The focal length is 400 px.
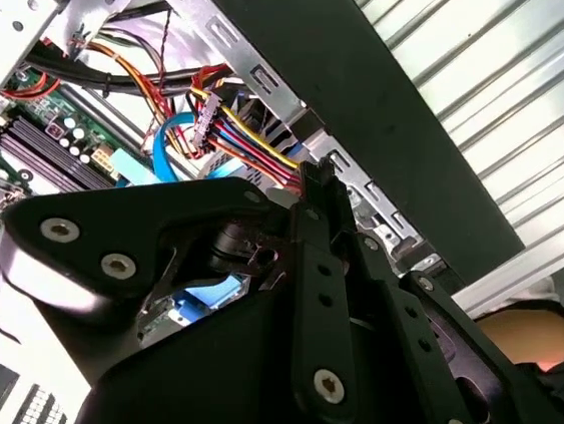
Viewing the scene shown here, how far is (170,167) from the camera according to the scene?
155 millimetres

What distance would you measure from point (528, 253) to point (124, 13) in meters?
0.450

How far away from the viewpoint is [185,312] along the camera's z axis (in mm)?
225

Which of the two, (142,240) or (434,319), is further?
(434,319)

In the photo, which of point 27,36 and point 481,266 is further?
point 481,266

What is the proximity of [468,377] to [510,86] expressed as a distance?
0.314 metres

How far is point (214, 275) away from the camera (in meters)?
0.116

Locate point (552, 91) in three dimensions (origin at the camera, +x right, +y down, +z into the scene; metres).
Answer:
(0.234, -0.104, 0.336)

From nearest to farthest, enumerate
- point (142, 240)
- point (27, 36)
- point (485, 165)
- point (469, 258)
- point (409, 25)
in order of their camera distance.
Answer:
1. point (142, 240)
2. point (27, 36)
3. point (469, 258)
4. point (409, 25)
5. point (485, 165)

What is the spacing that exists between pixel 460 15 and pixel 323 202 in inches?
9.83

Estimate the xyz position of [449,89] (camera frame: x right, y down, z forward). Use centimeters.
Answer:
(14.2, -10.4, 33.3)

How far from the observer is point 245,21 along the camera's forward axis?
13.7cm

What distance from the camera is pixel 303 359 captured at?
0.065 meters

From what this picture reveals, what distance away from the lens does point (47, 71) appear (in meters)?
0.227

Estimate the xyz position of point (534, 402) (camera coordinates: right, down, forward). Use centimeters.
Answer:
(5.7, 4.3, 8.7)

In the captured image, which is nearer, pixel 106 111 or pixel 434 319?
pixel 434 319

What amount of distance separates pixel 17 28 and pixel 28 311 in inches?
4.78

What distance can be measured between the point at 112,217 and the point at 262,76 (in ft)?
0.297

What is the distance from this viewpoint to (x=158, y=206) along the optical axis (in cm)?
9.3

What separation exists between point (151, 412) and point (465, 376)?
0.263 feet

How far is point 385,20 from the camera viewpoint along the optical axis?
0.300 metres

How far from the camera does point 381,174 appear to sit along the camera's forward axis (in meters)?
0.171

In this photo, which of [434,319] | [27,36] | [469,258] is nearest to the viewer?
[434,319]
